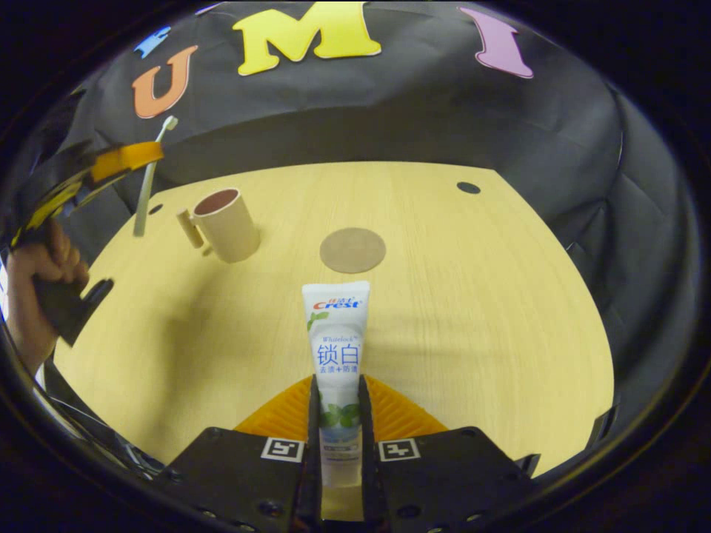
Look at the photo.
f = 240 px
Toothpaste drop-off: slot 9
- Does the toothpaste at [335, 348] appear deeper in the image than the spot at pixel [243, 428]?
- Yes
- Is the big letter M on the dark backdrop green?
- No, the big letter M is yellow.
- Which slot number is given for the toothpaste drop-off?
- The toothpaste drop-off is slot 9.
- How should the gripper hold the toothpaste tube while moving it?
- Hold it firmly enough that it doesn't slip, but gently enough not to squeeze the paste out.
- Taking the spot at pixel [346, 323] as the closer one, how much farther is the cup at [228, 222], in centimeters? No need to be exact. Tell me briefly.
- Estimated 12 centimeters.
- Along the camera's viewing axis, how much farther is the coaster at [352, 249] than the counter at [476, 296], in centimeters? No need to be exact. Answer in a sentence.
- Depth difference is 6 centimeters.
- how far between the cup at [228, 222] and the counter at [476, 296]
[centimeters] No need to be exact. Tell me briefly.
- About 32 centimeters, straight-line.
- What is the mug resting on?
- The mug is resting on the light wooden table.
